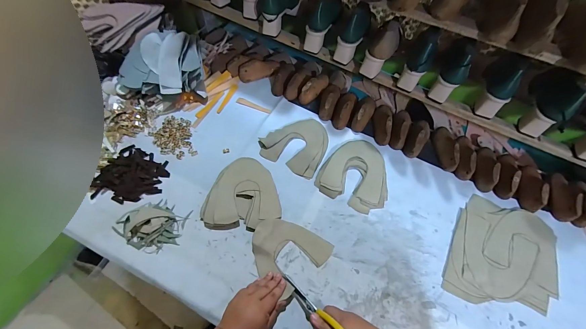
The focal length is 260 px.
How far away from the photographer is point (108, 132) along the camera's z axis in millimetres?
721

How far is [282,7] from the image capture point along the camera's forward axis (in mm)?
730

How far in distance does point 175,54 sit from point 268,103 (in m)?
0.285

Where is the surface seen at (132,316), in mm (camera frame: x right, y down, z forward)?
(-741, 701, 1211)

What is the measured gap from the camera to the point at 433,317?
0.534m

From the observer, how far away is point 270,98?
31.92 inches

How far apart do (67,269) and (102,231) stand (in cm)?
100.1

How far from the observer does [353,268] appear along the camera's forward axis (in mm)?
574

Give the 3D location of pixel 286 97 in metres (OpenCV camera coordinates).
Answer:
(-0.019, -0.207, 0.807)

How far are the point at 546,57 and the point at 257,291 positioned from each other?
708mm

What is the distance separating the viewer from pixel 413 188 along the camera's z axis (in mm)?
682

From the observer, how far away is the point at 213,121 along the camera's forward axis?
76.0 centimetres

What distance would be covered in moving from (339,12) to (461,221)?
0.641m

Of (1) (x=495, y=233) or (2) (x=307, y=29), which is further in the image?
(2) (x=307, y=29)

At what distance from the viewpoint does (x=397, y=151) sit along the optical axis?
28.68 inches

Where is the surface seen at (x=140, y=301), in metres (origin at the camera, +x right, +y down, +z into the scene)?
(-0.704, 0.637, 1.216)

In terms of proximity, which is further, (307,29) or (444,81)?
(307,29)

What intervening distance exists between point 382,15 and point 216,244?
92.7 centimetres

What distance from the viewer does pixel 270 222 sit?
599 mm

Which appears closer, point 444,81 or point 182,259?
point 182,259

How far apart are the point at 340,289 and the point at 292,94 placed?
0.548 meters
